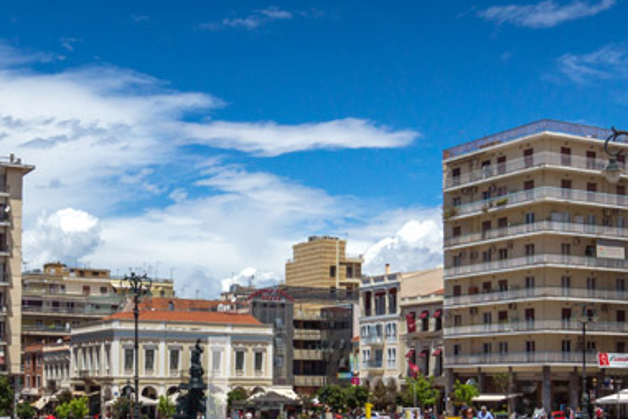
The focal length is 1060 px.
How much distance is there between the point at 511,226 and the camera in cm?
7444

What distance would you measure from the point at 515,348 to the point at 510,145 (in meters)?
14.0

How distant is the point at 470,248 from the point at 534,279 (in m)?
6.44

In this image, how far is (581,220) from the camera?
7414 centimetres

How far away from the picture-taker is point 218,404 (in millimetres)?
60296

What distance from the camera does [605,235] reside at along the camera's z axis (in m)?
74.4

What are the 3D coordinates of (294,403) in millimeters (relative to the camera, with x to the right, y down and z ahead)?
(-1320, 12954, 70055)

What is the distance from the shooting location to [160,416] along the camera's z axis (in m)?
68.8

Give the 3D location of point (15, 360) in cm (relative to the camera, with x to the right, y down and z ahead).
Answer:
(-2014, 1014, 6966)

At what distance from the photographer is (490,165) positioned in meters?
76.7

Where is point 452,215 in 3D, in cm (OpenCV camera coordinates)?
(1013, 52, 7930)

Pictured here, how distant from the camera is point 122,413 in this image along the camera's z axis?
229 ft

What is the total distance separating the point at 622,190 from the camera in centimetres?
7628

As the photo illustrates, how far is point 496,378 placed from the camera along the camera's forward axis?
75.3m

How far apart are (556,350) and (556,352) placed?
168 millimetres

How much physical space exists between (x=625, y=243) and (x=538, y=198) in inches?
307
